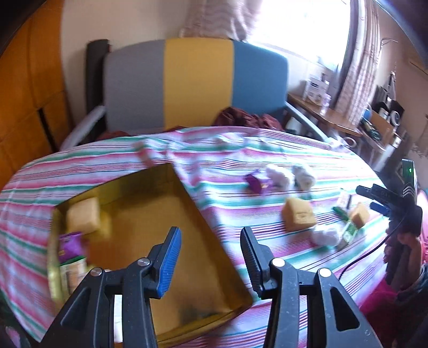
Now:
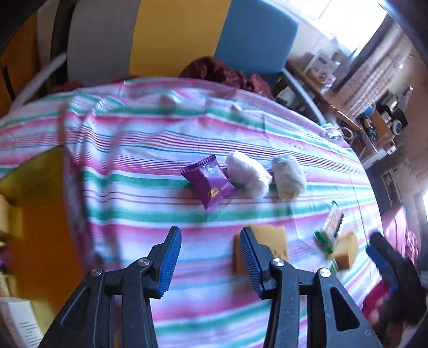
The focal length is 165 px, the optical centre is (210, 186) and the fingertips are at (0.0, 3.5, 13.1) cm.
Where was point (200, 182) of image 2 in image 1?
[254, 183]
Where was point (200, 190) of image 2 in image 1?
[255, 188]
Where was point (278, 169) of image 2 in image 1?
[296, 171]
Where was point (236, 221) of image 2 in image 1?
[279, 203]
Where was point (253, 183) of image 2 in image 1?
[283, 181]
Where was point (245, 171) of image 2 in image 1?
[277, 175]
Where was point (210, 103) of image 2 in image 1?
[246, 140]
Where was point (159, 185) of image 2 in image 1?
[231, 188]
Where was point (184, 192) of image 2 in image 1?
[246, 190]
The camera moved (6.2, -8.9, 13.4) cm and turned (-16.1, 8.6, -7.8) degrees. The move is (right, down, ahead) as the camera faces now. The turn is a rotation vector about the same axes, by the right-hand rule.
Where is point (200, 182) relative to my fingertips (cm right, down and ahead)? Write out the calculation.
In image 1: (254, 183)
Lens distortion: small
With the camera's turn undone = (254, 183) rotated by (16.1, -8.6, 7.8) degrees = (233, 140)
Shift in y = 140 - 182 = -42 px
Pixels from centre = 140 - 186 = -46 px
Depth = (focal length * move down - pixels from centre * move ahead) / shift = (165 * (-8.9) - (-46) * 13.4) / (-42) = (-1468.5 - (-616.4)) / (-42) = -852.1 / (-42) = 20.3 cm
Right of the camera = (x - centre x) * depth / focal length = (200 - 210) * 20.3 / 165 = -1.2 cm
Down from the camera = (y - centre y) * depth / focal length = (182 - 186) * 20.3 / 165 = -0.5 cm
From the fingertips = (right, down, depth) - fingertips = (-1.2, -0.5, 20.3) - (0.0, 3.5, 13.1) = (-1.2, -4.0, 7.2) cm
If I closed now, would that point be between the fingertips? no
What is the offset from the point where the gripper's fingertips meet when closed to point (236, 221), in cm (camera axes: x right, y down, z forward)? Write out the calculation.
In image 1: (279, 203)
Lens distortion: small
With the camera's turn undone = (279, 203) rotated by (16.1, -8.6, 7.8) degrees = (252, 164)
Shift in y = 164 - 221 = -57 px
Pixels from centre = 164 - 186 = -22 px
Depth = (focal length * move down - pixels from centre * move ahead) / shift = (165 * (-8.9) - (-22) * 13.4) / (-57) = (-1468.5 - (-294.8)) / (-57) = -1173.7 / (-57) = 20.6 cm
Right of the camera = (x - centre x) * depth / focal length = (236 - 210) * 20.6 / 165 = 3.2 cm
Down from the camera = (y - centre y) * depth / focal length = (221 - 186) * 20.6 / 165 = 4.4 cm
From the fingertips = (right, down, depth) - fingertips = (3.2, 4.4, 20.6) - (0.0, 3.5, 13.1) = (3.2, 0.9, 7.5) cm
If I closed now, would that point be between the fingertips? no
